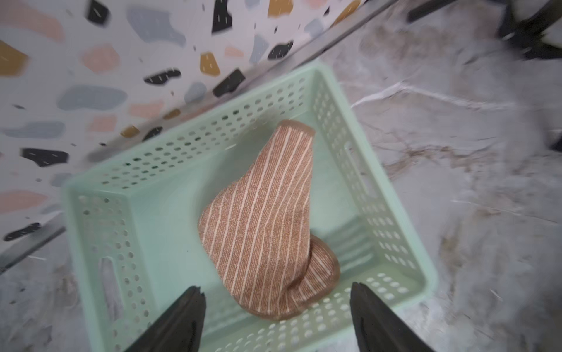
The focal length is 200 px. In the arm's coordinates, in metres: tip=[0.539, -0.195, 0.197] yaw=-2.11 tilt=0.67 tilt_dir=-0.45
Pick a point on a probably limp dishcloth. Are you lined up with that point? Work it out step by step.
Probably limp dishcloth: pixel (278, 268)
Spot straight below the gripper: (287, 248)
Gap right in the picture: about -0.011 m
Gap up in the picture: about -0.022 m
Picture right, in the arm's axes = (cos(yaw), sin(yaw)) = (cos(-2.11), sin(-2.11)) = (-0.513, -0.858)
Picture up, in the arm's axes = (-sin(yaw), cos(yaw)) = (0.858, -0.513)
Move = gap right * picture right + gap up * picture up = -0.011 * (-0.513, -0.858) + (-0.022) * (0.858, -0.513) = (-0.013, 0.021) m
Goal = tip + move = (0.539, -0.195) + (-0.013, 0.021) = (0.526, -0.174) m
Distance to move = sqrt((-0.013)^2 + 0.021^2) = 0.025 m
Lined up (within 0.02 m)? 0.025 >= 0.02, so no
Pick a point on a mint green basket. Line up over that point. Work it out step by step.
Mint green basket: pixel (135, 203)
Spot straight below the gripper: (287, 248)
Gap right in the picture: about -0.227 m
Gap up in the picture: about 0.055 m
Picture right, in the arm's axes = (cos(yaw), sin(yaw)) = (cos(-2.11), sin(-2.11)) = (-0.513, -0.858)
Picture up, in the arm's axes = (-sin(yaw), cos(yaw)) = (0.858, -0.513)
Move = gap right * picture right + gap up * picture up = -0.227 * (-0.513, -0.858) + 0.055 * (0.858, -0.513) = (0.164, 0.167) m
Goal = tip + move = (0.539, -0.195) + (0.164, 0.167) = (0.703, -0.028) m
Distance to move = sqrt(0.164^2 + 0.167^2) = 0.234 m
Lined up before the move (within 0.02 m)? 0.234 >= 0.02, so no
